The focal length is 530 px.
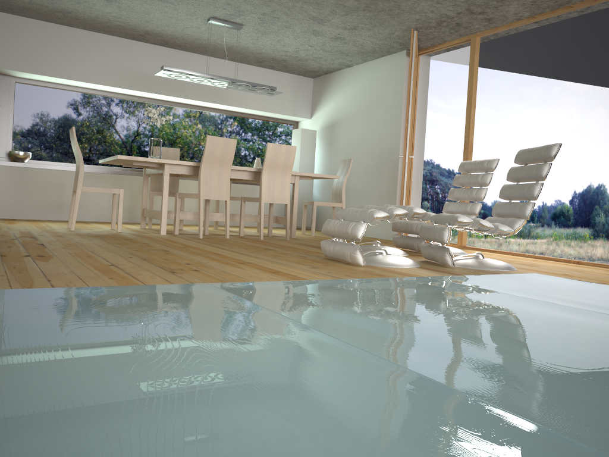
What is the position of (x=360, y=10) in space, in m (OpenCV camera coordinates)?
(0.58, -2.11, 5.50)

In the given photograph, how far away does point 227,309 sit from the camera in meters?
1.95

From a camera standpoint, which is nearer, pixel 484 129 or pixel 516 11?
pixel 516 11

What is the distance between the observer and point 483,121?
5870 millimetres

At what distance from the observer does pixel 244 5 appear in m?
5.56

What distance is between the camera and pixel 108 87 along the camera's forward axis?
22.9 ft

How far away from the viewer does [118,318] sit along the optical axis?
1.70m

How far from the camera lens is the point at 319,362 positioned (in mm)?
1362

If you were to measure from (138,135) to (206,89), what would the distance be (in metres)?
1.18

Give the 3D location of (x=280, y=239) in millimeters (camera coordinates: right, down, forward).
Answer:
(-261, 291, 5721)

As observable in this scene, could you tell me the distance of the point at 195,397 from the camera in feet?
3.51

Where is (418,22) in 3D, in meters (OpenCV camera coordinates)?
(1.24, -2.07, 5.76)

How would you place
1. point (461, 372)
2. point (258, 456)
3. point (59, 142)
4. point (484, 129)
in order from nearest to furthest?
1. point (258, 456)
2. point (461, 372)
3. point (484, 129)
4. point (59, 142)

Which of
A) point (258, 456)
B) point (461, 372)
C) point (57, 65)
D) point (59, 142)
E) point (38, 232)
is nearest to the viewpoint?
point (258, 456)

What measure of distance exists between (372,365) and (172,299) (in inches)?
38.6

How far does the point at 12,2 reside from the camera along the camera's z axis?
5907mm

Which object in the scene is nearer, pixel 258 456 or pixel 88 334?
pixel 258 456

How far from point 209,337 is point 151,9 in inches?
207

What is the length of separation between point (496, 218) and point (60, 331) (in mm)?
3516

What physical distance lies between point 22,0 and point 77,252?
3886mm

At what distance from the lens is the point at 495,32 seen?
5.78 metres

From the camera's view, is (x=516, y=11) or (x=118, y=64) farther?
(x=118, y=64)

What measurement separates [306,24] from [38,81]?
3604 millimetres
